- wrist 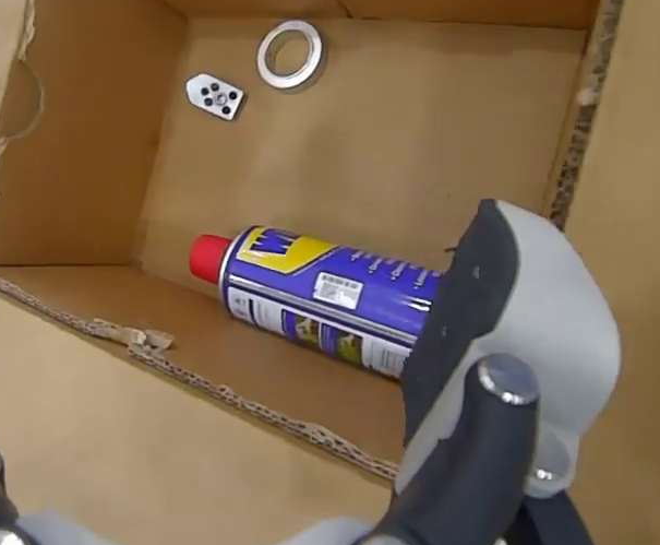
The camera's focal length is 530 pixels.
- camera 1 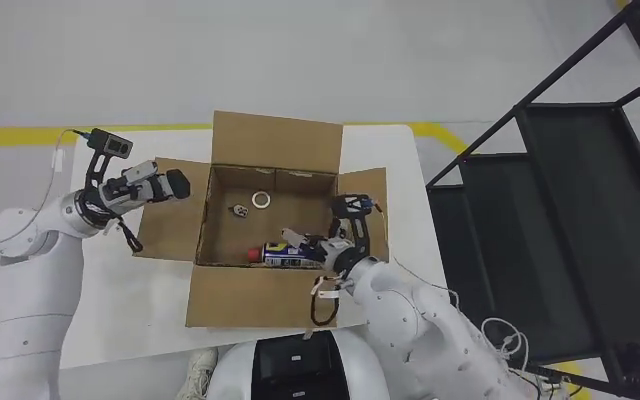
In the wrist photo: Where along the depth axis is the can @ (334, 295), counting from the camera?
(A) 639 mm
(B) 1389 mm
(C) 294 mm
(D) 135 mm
(C) 294 mm
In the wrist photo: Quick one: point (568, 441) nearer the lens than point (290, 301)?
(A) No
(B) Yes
(B) Yes
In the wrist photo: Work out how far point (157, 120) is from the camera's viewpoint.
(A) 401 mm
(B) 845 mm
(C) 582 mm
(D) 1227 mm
(A) 401 mm
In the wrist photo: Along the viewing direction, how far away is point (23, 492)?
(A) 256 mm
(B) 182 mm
(A) 256 mm
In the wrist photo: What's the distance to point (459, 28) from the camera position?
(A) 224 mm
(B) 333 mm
(B) 333 mm
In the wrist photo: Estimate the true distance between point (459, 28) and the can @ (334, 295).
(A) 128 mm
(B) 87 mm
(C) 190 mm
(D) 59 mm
(C) 190 mm
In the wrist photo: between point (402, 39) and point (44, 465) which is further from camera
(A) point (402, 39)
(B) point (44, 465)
(A) point (402, 39)
